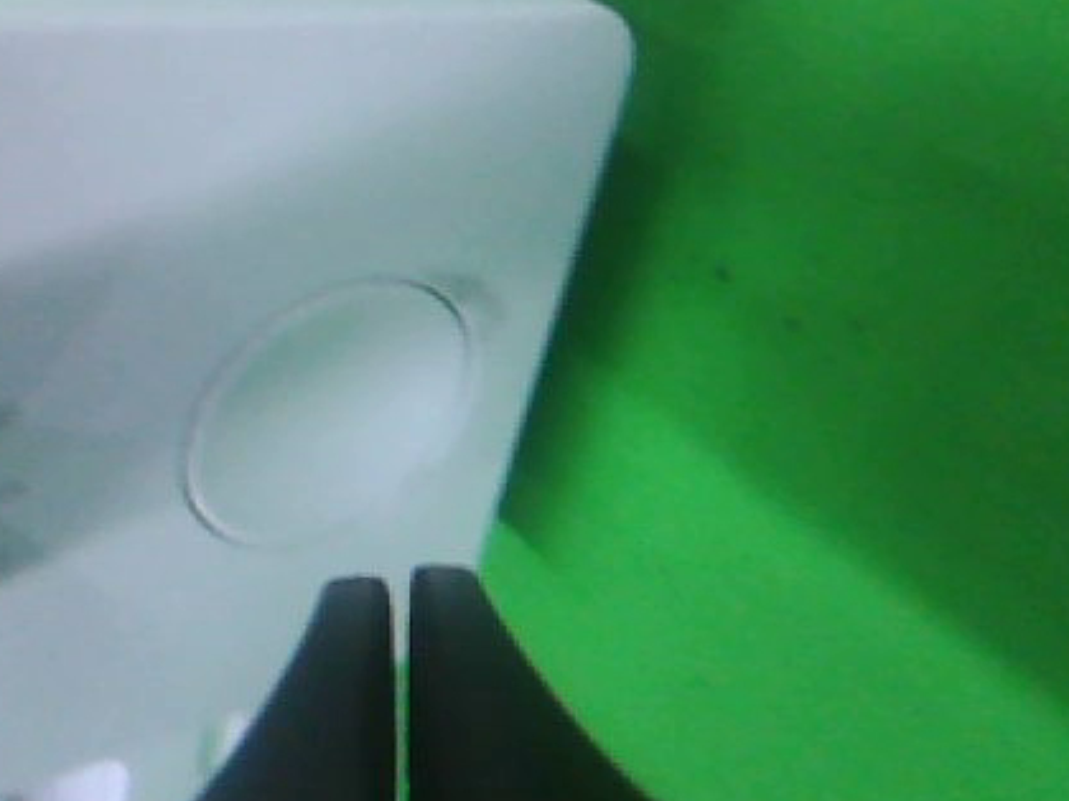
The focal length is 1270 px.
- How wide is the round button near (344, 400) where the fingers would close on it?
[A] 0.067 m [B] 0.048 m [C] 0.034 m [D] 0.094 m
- C
